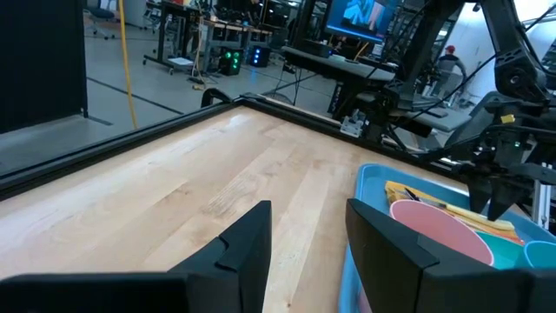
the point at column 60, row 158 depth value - 13.8 inches
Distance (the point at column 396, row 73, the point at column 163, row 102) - 105.1 inches
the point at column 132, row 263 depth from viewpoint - 10.2 inches
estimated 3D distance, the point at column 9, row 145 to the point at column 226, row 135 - 75.2 inches
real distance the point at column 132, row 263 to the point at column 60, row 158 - 7.6 inches
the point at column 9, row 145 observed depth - 67.0 inches
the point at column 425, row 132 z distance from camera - 41.1 inches
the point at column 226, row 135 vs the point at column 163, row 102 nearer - The point at column 226, row 135
